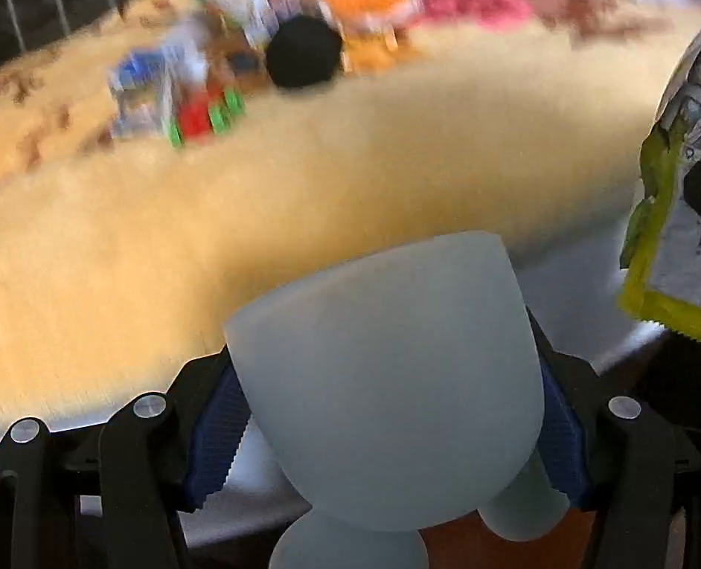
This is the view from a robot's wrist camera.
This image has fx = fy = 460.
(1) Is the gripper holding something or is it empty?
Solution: Holding something
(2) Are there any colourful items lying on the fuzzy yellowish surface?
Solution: Yes, a group of colourful items is lying near the top of the picture.
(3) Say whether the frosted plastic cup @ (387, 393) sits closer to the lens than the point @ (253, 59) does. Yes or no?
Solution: Yes.
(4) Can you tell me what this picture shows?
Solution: A black gripper holds a pale, frosted cup-like object in front of a fluffy yellowish surface with colourful items on it, and a wrapper with a yellow-green edge is at the right.
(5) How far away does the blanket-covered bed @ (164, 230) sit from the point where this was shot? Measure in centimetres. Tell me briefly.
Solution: Depth: 21.1 cm.
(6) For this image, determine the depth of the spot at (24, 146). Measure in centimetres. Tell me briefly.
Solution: Roughly 33.7 cm from the viewpoint.
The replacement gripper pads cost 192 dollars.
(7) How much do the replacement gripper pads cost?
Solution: 192 dollars
